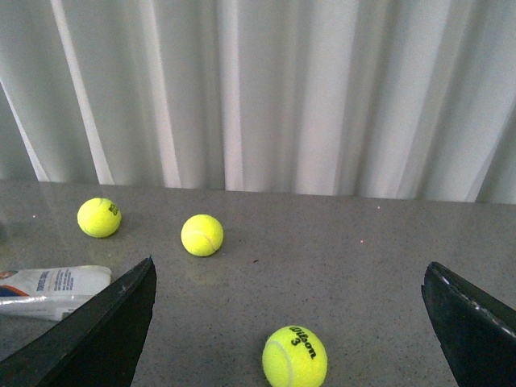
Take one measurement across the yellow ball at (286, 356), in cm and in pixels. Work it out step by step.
Actual size ≈ 6.8 cm
Edges: (262, 356), (326, 356)
Apparent size = 326 − 262 = 64 px
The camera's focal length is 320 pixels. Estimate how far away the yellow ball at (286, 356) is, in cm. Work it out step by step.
Depth = focal length × actual size / apparent size = 320 × 6.8 / 64 = 34.0 cm
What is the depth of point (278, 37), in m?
0.580
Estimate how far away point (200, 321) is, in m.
0.421
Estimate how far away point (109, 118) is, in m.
0.661
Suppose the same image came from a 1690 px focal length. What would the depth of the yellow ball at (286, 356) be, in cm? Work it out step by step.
Depth = focal length × actual size / apparent size = 1690 × 6.8 / 64 = 179.6 cm
